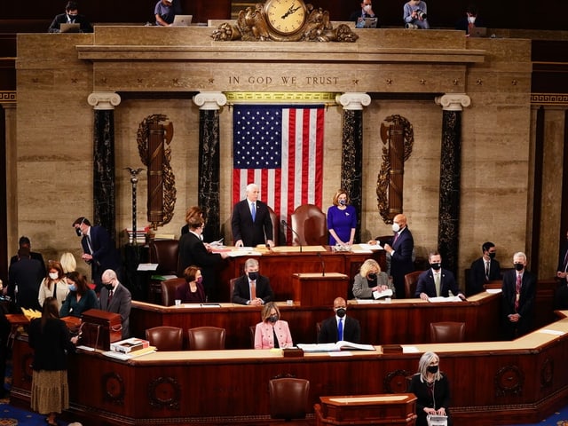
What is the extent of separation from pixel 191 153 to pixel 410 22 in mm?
4197

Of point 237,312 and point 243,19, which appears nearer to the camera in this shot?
point 237,312

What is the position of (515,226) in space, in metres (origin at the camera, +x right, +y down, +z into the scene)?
(3.89, 0.23, 16.22)

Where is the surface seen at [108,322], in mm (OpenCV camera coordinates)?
(-1973, 1233, 10836)

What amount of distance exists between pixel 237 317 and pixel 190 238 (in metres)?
1.51

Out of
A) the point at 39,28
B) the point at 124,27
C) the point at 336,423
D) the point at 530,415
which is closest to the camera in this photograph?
the point at 336,423

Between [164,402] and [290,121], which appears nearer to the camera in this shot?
[164,402]

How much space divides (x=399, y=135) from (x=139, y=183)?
4428 mm

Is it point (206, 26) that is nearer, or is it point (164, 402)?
point (164, 402)

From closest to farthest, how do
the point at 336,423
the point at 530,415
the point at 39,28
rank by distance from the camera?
the point at 336,423
the point at 530,415
the point at 39,28

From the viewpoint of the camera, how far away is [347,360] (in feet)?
35.6

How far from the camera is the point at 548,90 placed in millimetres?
16328

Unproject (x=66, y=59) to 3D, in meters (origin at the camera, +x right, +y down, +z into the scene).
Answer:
(-3.43, -2.43, 15.17)

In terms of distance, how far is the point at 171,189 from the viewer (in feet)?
52.2

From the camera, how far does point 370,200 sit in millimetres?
16344

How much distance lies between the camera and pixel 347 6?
18344 millimetres

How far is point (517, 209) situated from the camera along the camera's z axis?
53.2 ft

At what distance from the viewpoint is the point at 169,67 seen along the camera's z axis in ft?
49.9

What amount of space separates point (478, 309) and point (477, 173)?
374cm

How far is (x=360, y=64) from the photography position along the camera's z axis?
15508mm

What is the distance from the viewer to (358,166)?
52.0 feet

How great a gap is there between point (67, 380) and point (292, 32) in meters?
6.94

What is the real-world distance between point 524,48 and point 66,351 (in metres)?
9.24
